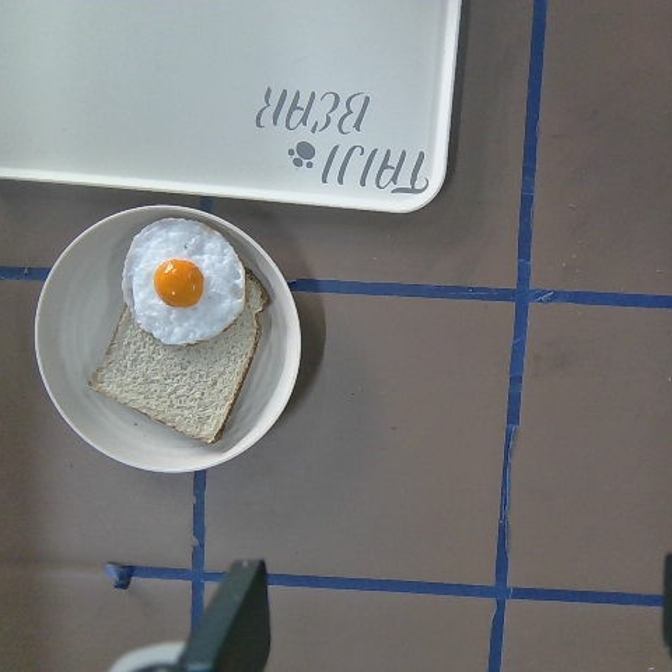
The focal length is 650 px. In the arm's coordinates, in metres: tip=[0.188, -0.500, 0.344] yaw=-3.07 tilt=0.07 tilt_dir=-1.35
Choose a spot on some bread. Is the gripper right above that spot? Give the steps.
Bread: at (184, 385)
Going straight down, the gripper lands at: (437, 395)
Error right in the image ≈ -0.192 m
Error up in the image ≈ 0.014 m
Image right, in the arm's axes = (cos(yaw), sin(yaw)) = (cos(-3.07), sin(-3.07)) = (-0.997, -0.072)
Image up, in the arm's axes = (-sin(yaw), cos(yaw)) = (0.072, -0.997)
Move = error right × image right + error up × image up = -0.192 × (-0.997, -0.072) + 0.014 × (0.072, -0.997) = (0.192, 0.000) m
New position = tip + move = (0.188, -0.500) + (0.192, 0.000) = (0.380, -0.500) m
Distance to move = √(0.192² + 0.000²) = 0.192 m
Lined up (within 0.02 m)? 0.192 ≥ 0.02, so no
